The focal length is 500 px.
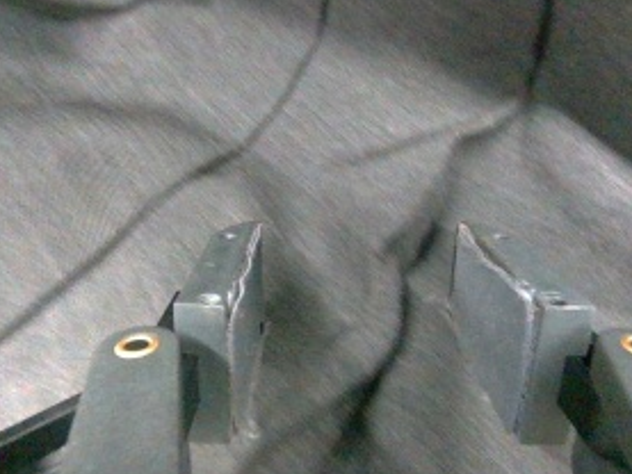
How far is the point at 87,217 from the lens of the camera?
0.485ft

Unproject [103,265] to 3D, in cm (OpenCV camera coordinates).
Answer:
(-5.9, 0.8, 13.8)

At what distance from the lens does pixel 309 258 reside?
126 mm

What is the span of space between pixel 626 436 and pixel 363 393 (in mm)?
54

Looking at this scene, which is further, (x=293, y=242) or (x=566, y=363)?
(x=293, y=242)

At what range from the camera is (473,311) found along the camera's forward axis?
9.2 centimetres

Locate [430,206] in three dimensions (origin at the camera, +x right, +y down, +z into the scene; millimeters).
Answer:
(32, -9, 142)

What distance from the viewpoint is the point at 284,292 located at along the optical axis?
0.122 metres

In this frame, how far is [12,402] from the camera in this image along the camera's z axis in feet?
0.369

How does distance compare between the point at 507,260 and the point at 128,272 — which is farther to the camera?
the point at 128,272

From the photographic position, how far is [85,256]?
14.0 cm

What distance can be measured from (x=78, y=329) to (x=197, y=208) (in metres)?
0.047

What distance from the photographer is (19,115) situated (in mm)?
169

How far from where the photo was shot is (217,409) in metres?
0.075

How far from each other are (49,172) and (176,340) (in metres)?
0.119

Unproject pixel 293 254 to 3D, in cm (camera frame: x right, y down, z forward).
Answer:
(-0.6, 0.4, 12.8)

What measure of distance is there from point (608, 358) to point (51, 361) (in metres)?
0.117

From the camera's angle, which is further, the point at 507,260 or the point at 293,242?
the point at 293,242

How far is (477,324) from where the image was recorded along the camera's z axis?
90mm

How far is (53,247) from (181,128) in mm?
55
